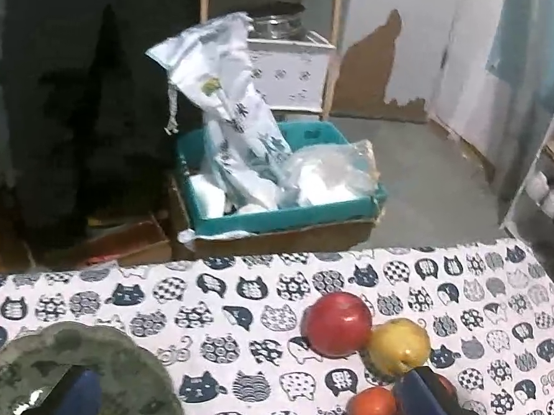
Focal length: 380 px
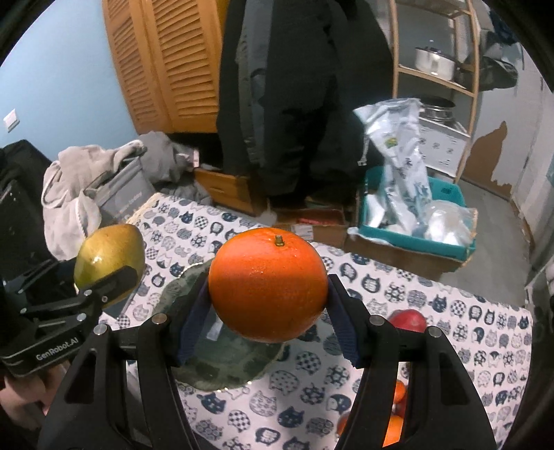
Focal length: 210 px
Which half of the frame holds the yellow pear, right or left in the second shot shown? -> Left
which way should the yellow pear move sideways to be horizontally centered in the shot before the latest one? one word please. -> Left
